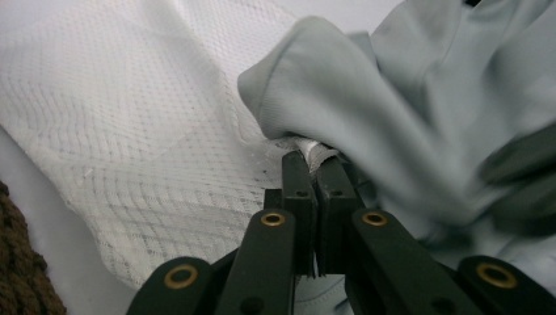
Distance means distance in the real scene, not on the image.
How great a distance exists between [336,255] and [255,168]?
9.8cm

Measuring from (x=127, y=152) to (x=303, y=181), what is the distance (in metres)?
0.147

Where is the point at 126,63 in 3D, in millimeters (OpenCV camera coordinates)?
(-127, -79, 237)

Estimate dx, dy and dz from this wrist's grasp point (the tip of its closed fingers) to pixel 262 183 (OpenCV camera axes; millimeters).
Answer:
(-18, 7, 46)

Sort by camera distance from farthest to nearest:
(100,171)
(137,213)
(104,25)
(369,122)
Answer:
(104,25)
(100,171)
(137,213)
(369,122)

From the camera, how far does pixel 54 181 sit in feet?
0.546

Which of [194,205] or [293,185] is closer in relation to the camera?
[293,185]

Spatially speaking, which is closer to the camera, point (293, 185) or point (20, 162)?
point (293, 185)

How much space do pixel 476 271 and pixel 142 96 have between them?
0.227 meters

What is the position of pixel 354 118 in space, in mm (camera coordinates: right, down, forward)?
(29, -15, 110)

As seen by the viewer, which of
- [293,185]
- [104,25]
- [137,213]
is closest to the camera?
[293,185]

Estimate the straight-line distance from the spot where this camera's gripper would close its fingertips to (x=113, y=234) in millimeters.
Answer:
97

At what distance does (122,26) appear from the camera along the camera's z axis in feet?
0.877

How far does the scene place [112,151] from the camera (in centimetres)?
18.6

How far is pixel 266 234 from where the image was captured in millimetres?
66

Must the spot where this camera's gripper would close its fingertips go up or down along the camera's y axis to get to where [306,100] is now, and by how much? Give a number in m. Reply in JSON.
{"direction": "up", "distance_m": 0.029}

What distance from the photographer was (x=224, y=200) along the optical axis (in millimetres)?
152

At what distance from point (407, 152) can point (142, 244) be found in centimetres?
12.5

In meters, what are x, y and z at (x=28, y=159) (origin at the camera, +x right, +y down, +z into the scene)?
(-0.158, 0.001, 0.178)

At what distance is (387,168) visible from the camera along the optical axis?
11.5cm

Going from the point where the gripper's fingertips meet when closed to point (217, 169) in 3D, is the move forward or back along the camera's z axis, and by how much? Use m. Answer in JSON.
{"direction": "forward", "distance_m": 0.057}

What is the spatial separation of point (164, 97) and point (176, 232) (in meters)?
0.121

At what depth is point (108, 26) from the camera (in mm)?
265

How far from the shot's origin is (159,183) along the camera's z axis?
6.42 inches

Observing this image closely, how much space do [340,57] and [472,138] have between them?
0.291 ft

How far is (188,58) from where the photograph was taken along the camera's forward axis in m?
0.248

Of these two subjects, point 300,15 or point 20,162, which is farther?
point 300,15
